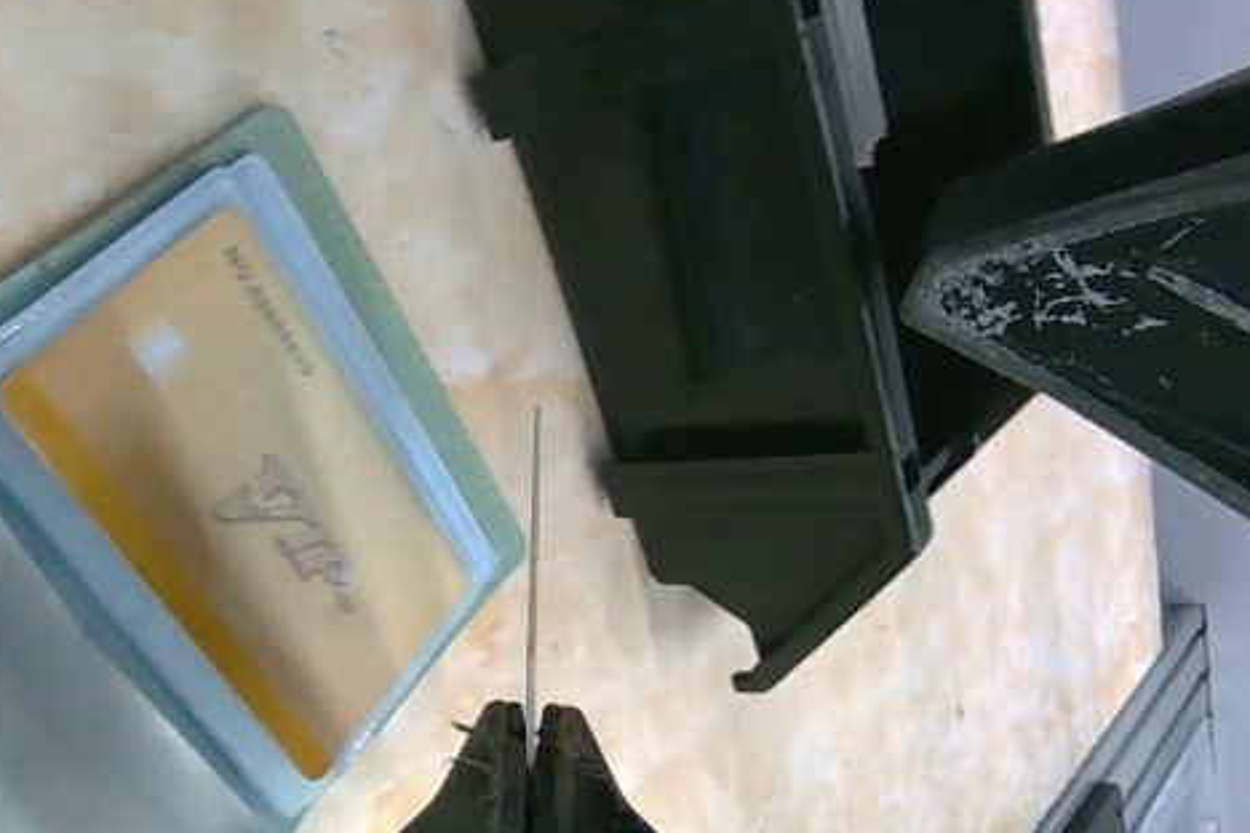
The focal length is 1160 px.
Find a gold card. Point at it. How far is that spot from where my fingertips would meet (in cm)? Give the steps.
Where the fingertips would meet: pixel (534, 732), depth ≈ 14.9 cm
Gold card: pixel (188, 409), depth ≈ 18.4 cm
Ahead = object depth - fingertip depth = 18.4 - 14.9 = 3.5 cm
Right of the fingertips ≈ -5.5 cm
Down from the fingertips ≈ -4.7 cm
Straight-line distance = sqrt(ahead^2 + right^2 + down^2) = sqrt(3.5^2 + (-5.5)^2 + (-4.7)^2) = 8.0 cm
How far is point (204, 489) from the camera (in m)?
0.187
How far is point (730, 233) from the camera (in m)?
0.228
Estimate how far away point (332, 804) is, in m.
0.223
